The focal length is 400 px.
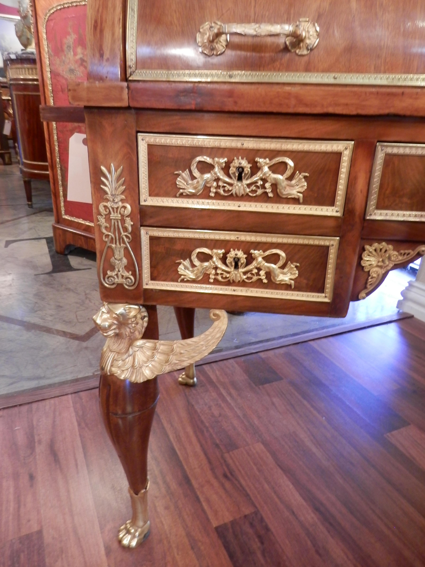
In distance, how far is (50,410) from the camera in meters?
1.09

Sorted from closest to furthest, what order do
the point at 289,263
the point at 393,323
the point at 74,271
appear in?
the point at 289,263, the point at 393,323, the point at 74,271

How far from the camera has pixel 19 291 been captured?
1800 millimetres

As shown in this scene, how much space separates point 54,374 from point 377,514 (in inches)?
37.1

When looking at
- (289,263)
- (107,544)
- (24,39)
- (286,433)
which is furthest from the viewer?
(24,39)

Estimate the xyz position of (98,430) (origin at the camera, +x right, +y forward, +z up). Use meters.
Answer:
(-0.29, 1.02, -0.37)

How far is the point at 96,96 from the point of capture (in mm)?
477

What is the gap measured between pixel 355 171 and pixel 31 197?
315 cm

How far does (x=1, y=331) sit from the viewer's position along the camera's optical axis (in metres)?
1.47

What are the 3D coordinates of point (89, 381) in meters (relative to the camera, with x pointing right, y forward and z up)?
(-0.36, 1.19, -0.29)

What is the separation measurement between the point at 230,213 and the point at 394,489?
75cm

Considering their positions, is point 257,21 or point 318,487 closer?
point 257,21

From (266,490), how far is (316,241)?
1.97ft

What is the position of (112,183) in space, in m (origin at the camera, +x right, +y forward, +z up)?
(-0.13, 0.53, 0.13)

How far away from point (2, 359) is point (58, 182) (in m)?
1.09

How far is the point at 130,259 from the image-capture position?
57 centimetres

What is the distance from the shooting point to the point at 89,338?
145 cm

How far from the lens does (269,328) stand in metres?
1.56

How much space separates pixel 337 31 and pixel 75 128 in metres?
1.68

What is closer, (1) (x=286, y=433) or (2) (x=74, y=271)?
(1) (x=286, y=433)

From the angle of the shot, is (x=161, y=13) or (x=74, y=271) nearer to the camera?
(x=161, y=13)

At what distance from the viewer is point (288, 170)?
51cm

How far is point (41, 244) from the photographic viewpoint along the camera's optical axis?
2412 mm
